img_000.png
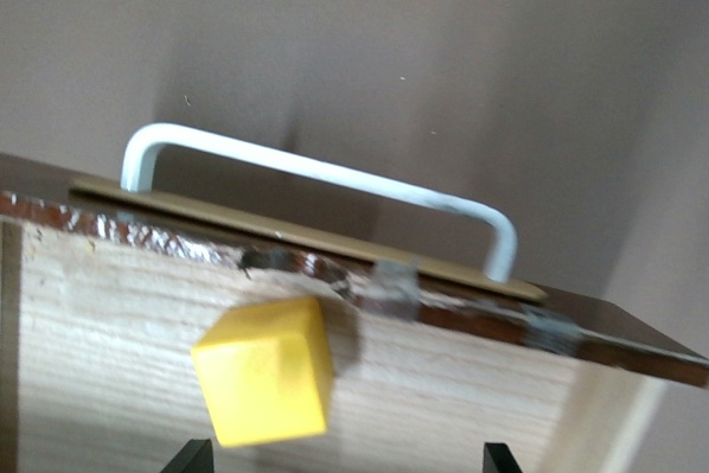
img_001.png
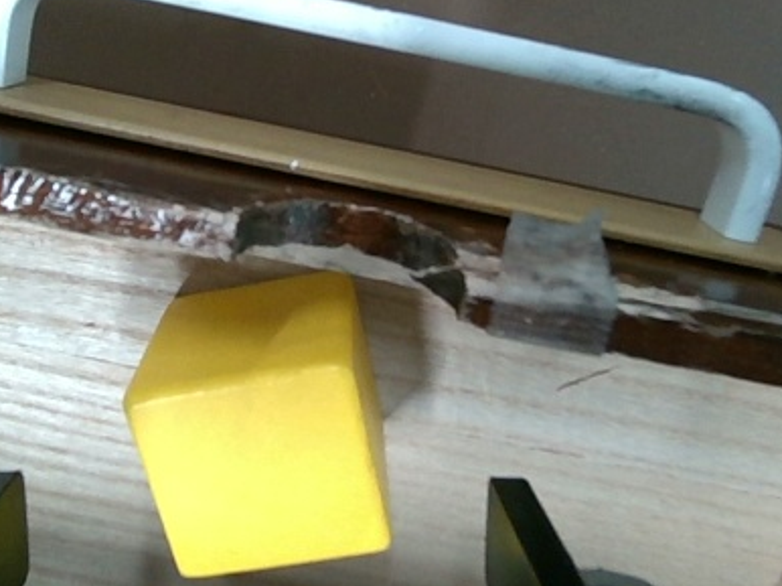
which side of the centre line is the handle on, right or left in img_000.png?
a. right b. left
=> b. left
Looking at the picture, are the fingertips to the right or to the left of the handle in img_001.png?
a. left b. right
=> a. left
